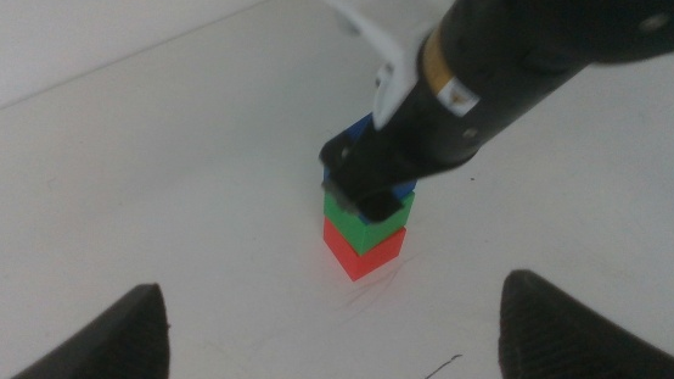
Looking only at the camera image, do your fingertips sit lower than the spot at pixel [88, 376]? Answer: No
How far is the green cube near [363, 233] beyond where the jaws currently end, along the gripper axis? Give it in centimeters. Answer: Roughly 26.9 cm
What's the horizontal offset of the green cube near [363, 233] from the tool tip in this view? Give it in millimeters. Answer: Right by 28 mm
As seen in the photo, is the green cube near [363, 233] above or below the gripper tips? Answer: Above
